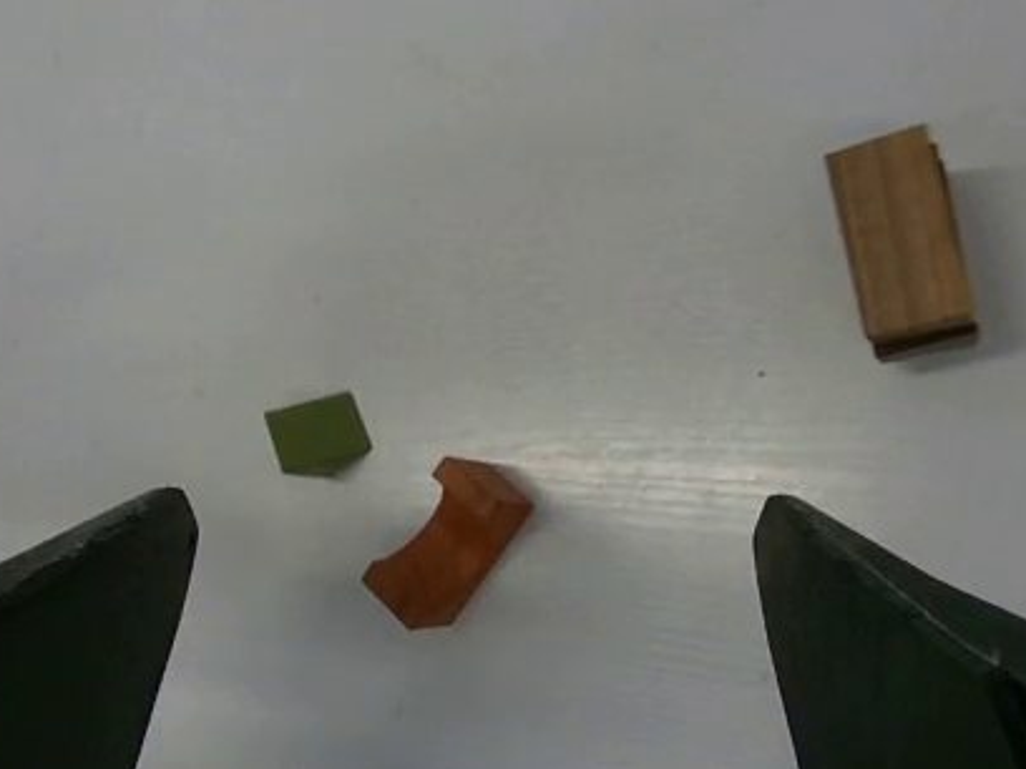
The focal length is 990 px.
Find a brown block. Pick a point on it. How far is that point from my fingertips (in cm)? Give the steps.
Where the fingertips would meet: at (468, 519), depth ≈ 14.9 cm
Brown block: at (891, 184), depth ≈ 28.6 cm
Ahead = object depth − fingertip depth = 28.6 − 14.9 = 13.7 cm
Right of the fingertips ≈ 11.7 cm
Down from the fingertips ≈ -7.9 cm
Straight-line distance = √(ahead² + right² + down²) = √(13.7² + 11.7² + (-7.9)²) = 19.7 cm
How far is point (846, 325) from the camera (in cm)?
33.0
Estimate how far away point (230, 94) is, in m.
0.477
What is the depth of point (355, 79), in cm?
44.2
